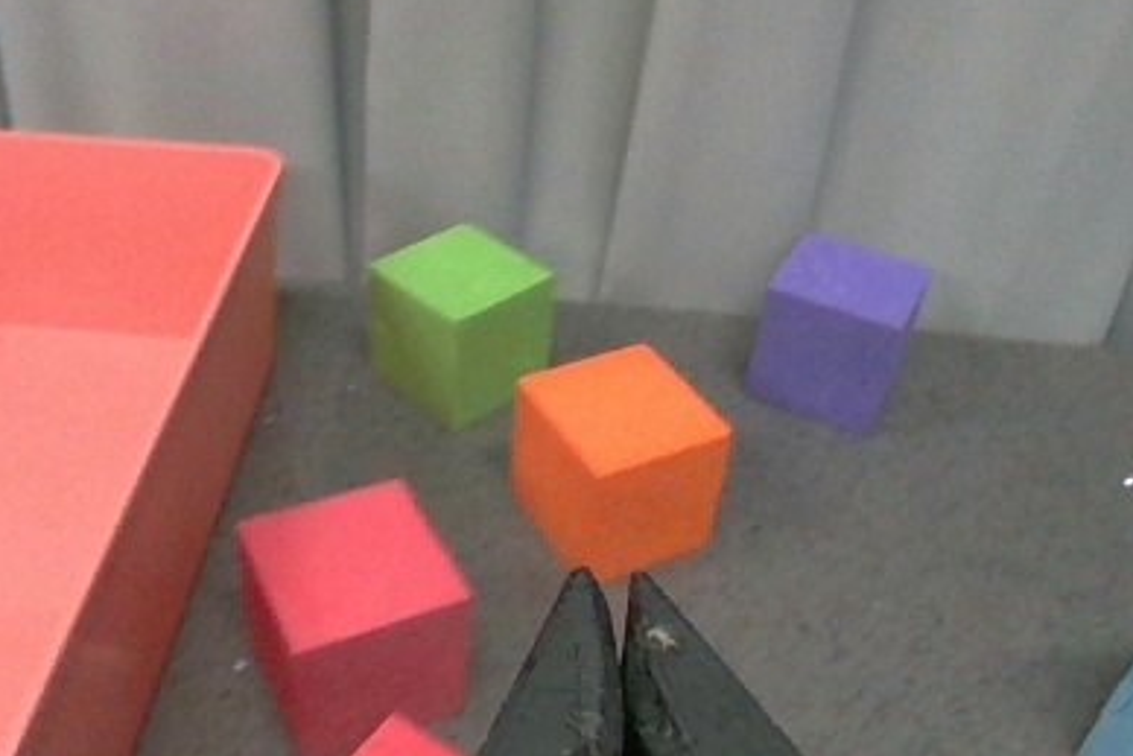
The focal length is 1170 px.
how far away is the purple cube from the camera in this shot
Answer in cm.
51.4cm
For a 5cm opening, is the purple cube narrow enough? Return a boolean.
false
